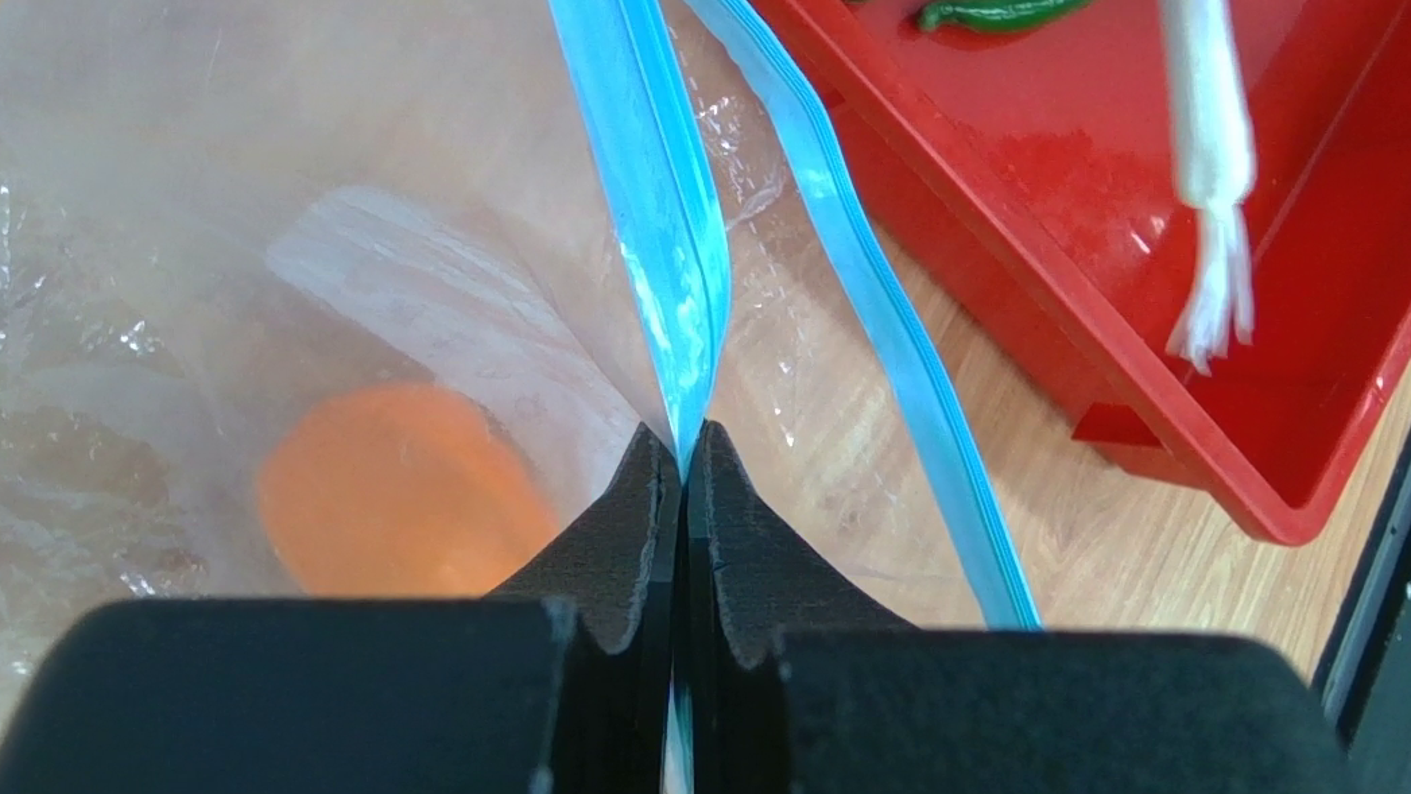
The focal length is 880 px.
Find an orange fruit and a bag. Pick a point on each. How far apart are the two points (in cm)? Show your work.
Orange fruit: pixel (404, 512), depth ≈ 27.4 cm
Bag: pixel (351, 205), depth ≈ 27.4 cm
Difference in the image plane ≈ 9.8 cm
Depth difference = 27.4 - 27.4 = 0.0 cm
Total distance = √(difference in the image plane² + depth difference²) = √(9.8² + 0.0²) = 9.8 cm
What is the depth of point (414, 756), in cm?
3.0
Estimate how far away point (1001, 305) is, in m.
0.325
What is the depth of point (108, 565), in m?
0.248
